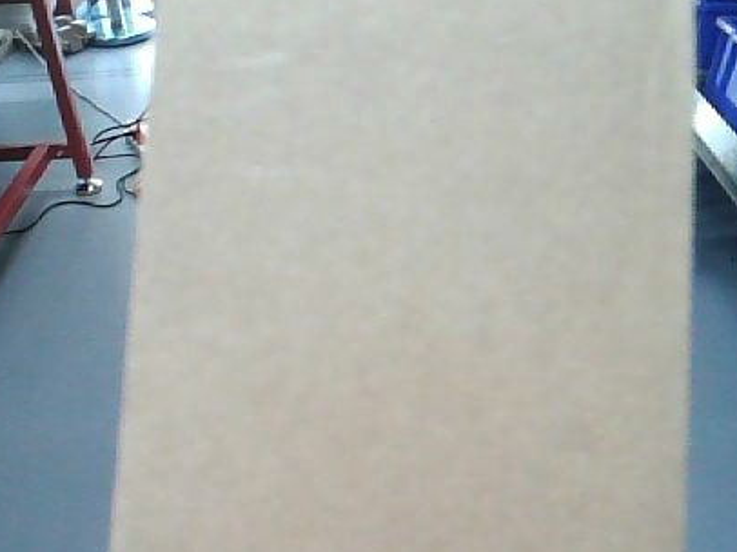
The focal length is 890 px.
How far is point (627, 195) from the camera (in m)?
0.081
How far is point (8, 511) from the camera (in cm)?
129.0
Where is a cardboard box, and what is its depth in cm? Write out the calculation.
Location: (394, 451)
Opposite edges: (121, 425), (687, 436)
Size in pixels = sqrt((687 - 121)**2 + (436 - 425)**2) = 566 px
Physical size ~ 5.0 cm
Depth = focal length * physical size / size in pixels = 890 * 5.0 / 566 = 7.9 cm
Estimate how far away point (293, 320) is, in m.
0.080
